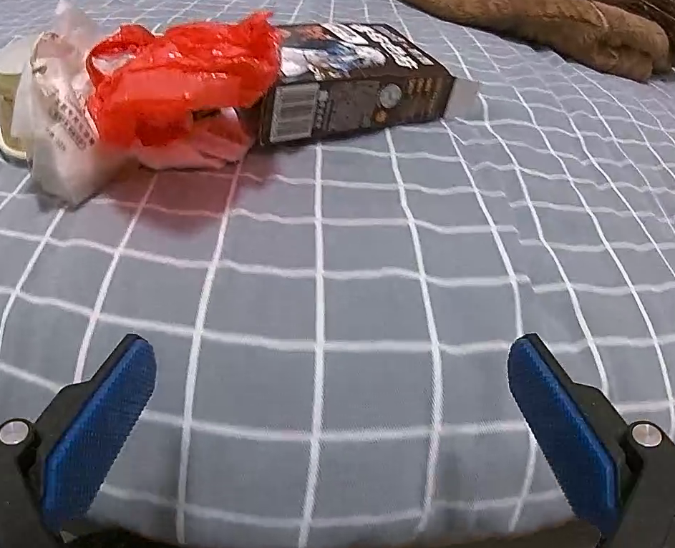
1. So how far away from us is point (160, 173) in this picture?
It's about 24.5 centimetres away.
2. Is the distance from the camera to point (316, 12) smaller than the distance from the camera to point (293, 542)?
no
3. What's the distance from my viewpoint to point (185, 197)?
23.1 centimetres, roughly.
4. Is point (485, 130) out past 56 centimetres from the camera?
no
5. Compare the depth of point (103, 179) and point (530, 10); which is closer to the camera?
Point (103, 179) is the nearer one.
